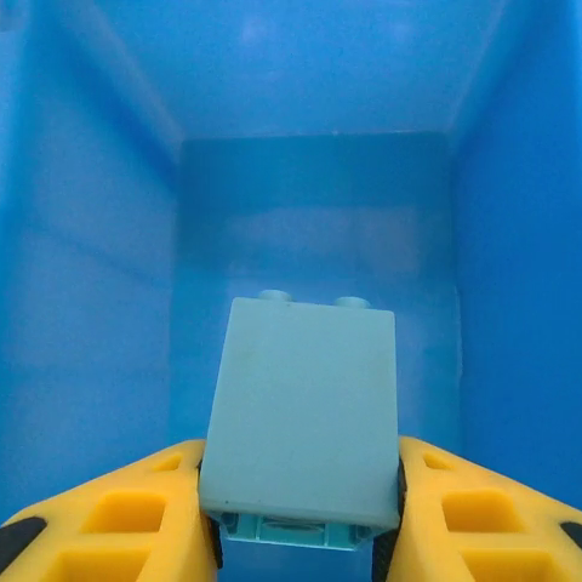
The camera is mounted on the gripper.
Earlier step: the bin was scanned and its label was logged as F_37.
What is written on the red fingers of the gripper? The gripper's fingers are yellow, not red, and no writing is visible on them.
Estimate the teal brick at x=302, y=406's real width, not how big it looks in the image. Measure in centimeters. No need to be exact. 3 centimeters
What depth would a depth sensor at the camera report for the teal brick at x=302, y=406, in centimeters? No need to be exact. 8 centimeters
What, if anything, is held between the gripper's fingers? The gripper is holding a pale teal toy brick.
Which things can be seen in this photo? A blue bin, a pale teal toy brick and two yellow gripper fingers with black parts are in view.
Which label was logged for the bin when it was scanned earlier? The label logged for the bin was F_37.
